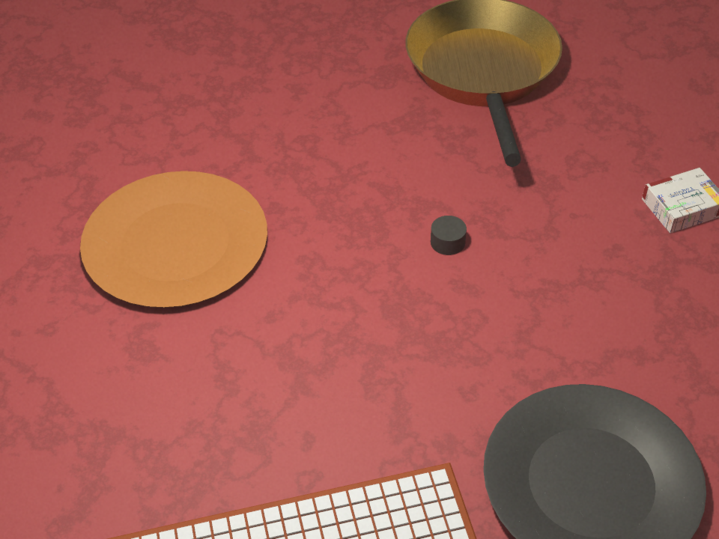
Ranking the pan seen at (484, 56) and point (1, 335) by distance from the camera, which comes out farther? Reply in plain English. It would be the pan seen at (484, 56).
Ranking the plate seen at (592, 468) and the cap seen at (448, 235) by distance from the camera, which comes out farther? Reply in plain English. It would be the cap.
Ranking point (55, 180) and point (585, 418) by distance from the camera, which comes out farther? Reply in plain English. It would be point (55, 180).
